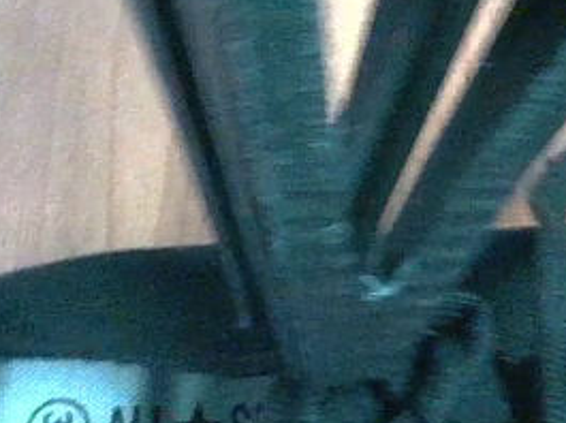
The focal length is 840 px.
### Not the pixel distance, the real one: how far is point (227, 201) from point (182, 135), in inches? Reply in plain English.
Approximately 0.4 inches.

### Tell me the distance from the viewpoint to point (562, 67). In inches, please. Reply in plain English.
It's roughly 3.7 inches from the lens.

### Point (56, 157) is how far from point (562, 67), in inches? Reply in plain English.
Estimated: 6.0 inches.

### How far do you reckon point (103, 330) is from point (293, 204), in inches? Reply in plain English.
Roughly 2.3 inches.

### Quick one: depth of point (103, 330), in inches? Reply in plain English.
Its depth is about 5.5 inches.

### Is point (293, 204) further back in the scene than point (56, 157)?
nope

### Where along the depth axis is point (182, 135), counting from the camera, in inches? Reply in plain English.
The depth is 4.5 inches.

